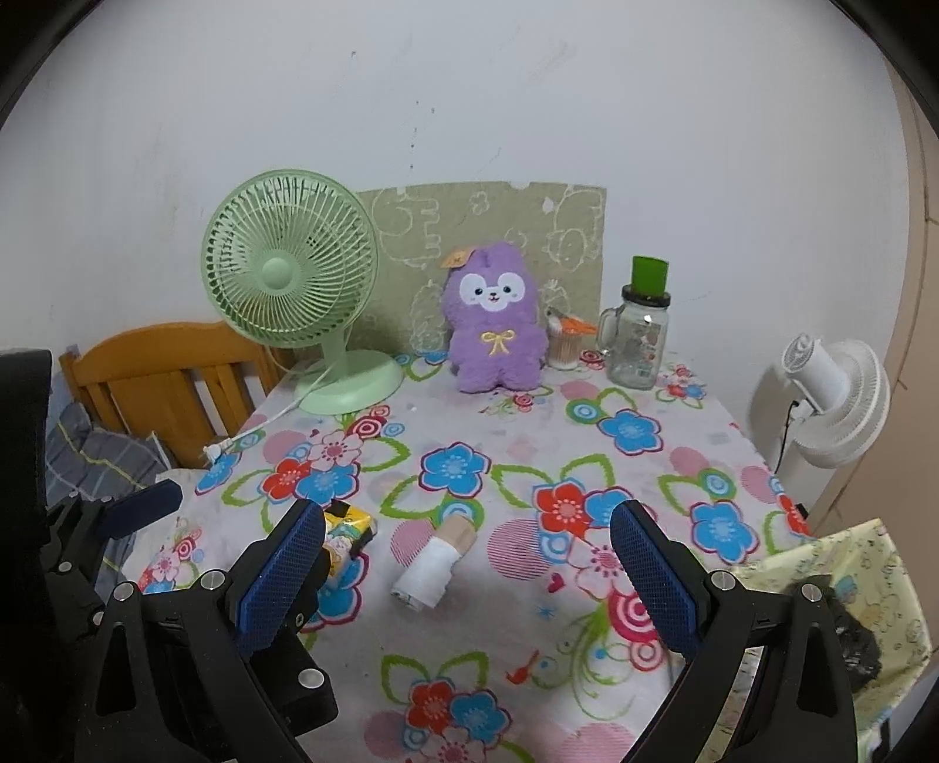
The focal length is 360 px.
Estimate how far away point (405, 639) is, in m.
0.222
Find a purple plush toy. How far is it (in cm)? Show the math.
Location: (490, 295)
Opposite edges: (450, 324), (536, 313)
Span in the image = √((536 − 450)² + (324 − 313)²) = 87 px
Real span ≈ 12.2 cm
Distance = focal length × real span / span in the image = 360 × 12.2 / 87 = 50.5 cm
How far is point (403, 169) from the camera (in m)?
0.466
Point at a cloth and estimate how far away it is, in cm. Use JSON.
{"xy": [539, 655], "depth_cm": 20.6}
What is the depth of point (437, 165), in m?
0.464
